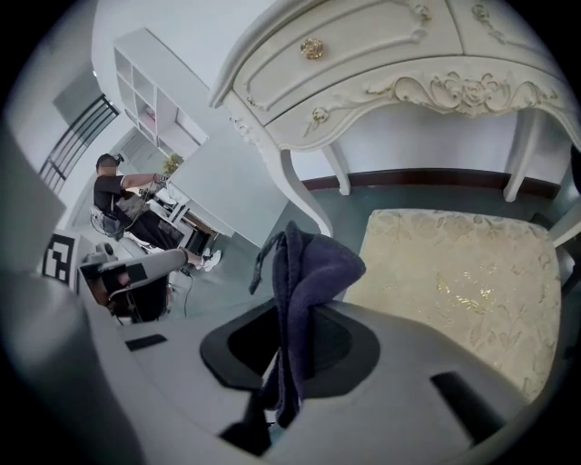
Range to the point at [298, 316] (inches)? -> 3.1
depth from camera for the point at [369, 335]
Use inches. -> 1.8
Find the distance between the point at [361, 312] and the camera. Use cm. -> 6.6
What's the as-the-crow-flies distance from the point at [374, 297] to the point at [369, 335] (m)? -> 0.121
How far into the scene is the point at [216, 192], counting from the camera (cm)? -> 74.8
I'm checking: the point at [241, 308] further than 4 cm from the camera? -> Yes.
